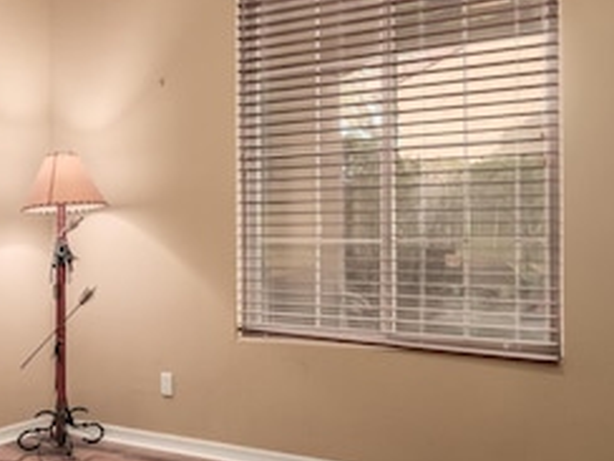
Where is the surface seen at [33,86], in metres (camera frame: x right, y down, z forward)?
(-1.49, -0.78, 4.18)

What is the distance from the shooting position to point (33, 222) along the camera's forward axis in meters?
4.18

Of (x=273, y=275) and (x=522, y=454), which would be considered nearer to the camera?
(x=522, y=454)

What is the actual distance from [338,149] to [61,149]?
5.38 ft

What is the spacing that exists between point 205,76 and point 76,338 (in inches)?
61.8

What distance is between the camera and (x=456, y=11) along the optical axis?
10.8 feet

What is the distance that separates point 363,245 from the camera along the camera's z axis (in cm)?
351

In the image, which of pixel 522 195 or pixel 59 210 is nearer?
pixel 522 195

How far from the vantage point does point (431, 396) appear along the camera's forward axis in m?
3.31

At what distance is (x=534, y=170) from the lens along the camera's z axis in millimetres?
3145

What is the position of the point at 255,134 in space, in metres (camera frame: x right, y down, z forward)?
(-0.26, -0.45, 3.76)

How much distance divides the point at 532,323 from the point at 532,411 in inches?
13.2

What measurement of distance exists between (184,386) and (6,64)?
1905 millimetres

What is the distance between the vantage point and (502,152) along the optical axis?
3.20 m

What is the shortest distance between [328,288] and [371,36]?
1.12 m

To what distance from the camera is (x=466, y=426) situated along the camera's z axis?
324cm

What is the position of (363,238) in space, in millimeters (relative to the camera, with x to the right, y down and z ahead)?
(236, 34, 3509)

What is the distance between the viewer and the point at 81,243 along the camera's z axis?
417cm

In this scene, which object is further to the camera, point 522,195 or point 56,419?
point 56,419

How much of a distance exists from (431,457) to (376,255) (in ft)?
2.85

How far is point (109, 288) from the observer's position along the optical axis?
13.4 ft
